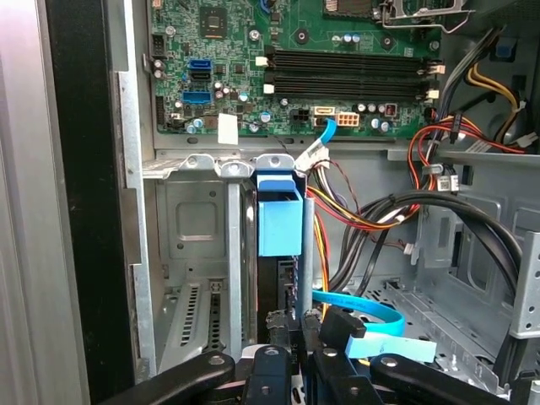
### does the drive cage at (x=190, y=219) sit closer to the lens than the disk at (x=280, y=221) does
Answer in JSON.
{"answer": false}

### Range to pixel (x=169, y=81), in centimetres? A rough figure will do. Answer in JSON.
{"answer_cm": 27}

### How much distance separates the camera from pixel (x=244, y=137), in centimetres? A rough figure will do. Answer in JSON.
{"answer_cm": 29}

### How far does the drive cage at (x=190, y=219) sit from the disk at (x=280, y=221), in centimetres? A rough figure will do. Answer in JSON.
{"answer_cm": 17}

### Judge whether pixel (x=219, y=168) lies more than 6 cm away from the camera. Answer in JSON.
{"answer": true}

